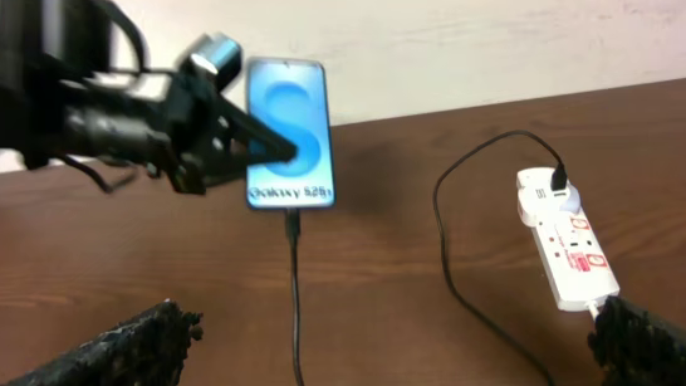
### Suppose the white adapter is pushed on its left side, camera view. Does it slide toward the phone?
No.

### In the camera image, if the gripper moves a little to the left, is it moving toward or away from the phone?
Toward.

### Pulling the white adapter to centre it in the picture: is the trailing edge its right or left side?
Right.

